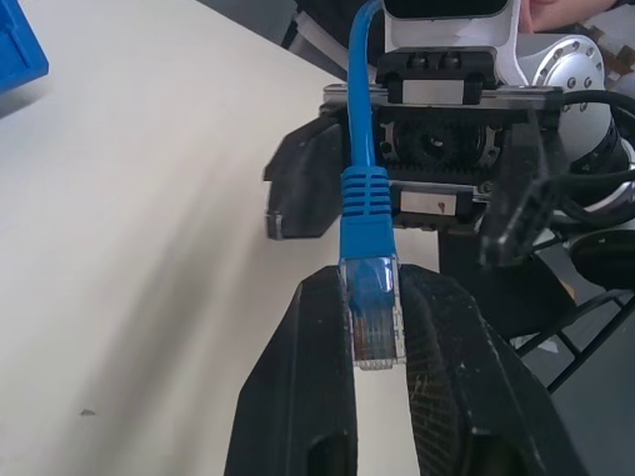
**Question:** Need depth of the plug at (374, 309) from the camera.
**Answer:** The camera is 9.4 centimeters from the plug at (374, 309).

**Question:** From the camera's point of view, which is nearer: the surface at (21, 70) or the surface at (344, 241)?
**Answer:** That's the surface at (344, 241).

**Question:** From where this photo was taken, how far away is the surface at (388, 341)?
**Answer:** 9.1 centimeters.

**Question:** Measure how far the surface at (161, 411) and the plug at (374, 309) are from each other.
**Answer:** I'd say 14.4 centimeters.

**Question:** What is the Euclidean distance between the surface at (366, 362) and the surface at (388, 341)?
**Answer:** Best guess: 0.6 centimeters.

